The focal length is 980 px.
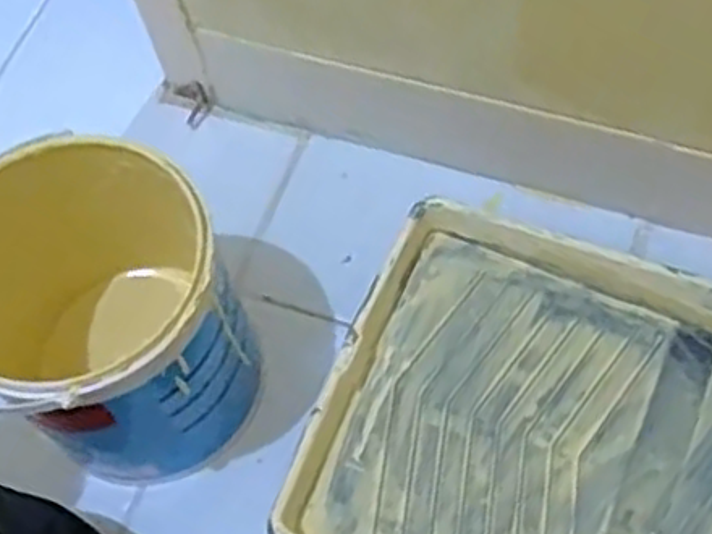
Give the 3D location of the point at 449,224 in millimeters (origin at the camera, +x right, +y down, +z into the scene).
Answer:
(69, -30, 728)

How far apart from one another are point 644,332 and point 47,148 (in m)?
0.433

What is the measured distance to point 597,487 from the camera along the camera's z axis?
658 mm

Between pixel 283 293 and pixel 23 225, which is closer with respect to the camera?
pixel 23 225

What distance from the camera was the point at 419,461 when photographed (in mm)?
668

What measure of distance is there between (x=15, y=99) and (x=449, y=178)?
411 mm

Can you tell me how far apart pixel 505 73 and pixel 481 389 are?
0.761 ft

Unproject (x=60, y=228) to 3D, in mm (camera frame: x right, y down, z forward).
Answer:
(-208, -25, 708)

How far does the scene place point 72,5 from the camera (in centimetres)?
96.8

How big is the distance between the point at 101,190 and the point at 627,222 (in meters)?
0.411

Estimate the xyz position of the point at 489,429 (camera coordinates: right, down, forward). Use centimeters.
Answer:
(9.4, 11.5, 67.7)

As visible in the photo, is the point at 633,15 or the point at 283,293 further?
the point at 283,293

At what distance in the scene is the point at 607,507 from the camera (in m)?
0.652

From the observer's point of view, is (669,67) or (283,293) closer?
(669,67)

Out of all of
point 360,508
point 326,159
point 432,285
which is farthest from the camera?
point 326,159

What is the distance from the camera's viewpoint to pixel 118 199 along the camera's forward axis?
28.65 inches

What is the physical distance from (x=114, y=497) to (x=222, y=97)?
0.357 m

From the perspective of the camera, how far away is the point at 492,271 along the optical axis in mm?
735

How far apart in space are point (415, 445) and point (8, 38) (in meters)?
0.560

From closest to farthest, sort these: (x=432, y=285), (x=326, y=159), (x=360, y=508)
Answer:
1. (x=360, y=508)
2. (x=432, y=285)
3. (x=326, y=159)

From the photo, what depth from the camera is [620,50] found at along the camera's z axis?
0.714 metres

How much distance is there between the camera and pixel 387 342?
707 mm

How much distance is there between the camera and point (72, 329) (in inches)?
30.48
